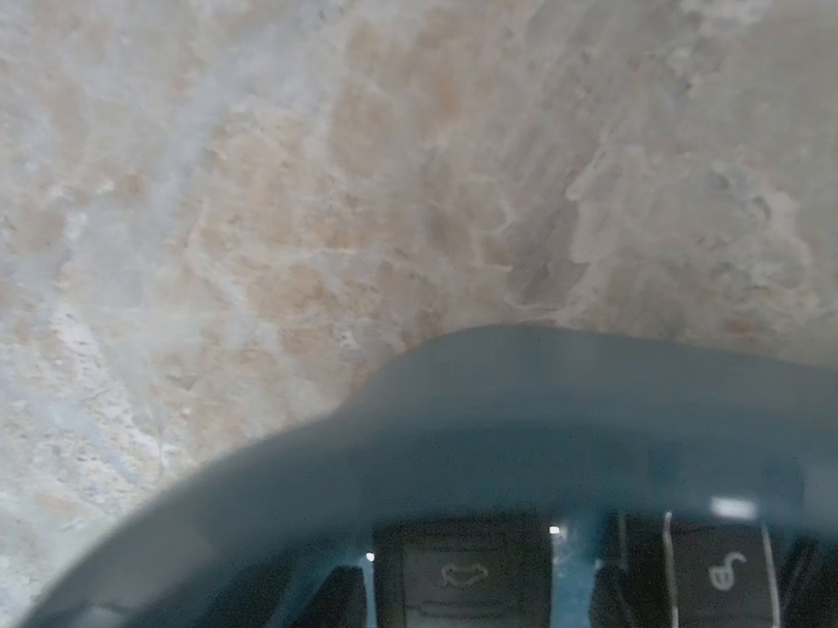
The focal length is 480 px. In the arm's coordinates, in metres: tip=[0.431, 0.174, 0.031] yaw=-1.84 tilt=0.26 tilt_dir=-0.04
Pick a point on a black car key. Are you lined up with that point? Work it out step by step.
Black car key: at (461, 605)
Where the gripper would land: (480, 580)
Offset right in the image ≈ -0.002 m
Offset up in the image ≈ 0.009 m, ignoring height (the point only appears below the landing spot because of the viewpoint)
Image right, in the arm's axes = (cos(yaw), sin(yaw)) = (cos(-1.84), sin(-1.84)) = (-0.266, -0.964)
Image up, in the arm's axes = (-sin(yaw), cos(yaw)) = (0.964, -0.266)
Move = offset right × image right + offset up × image up = -0.002 × (-0.266, -0.964) + 0.009 × (0.964, -0.266) = (0.009, 0.000) m
New position = tip + move = (0.431, 0.174) + (0.009, 0.000) = (0.440, 0.174) m
Length of the move = √(0.009² + 0.000²) = 0.009 m
Lined up (within 0.02 m)? 0.009 < 0.02, so yes
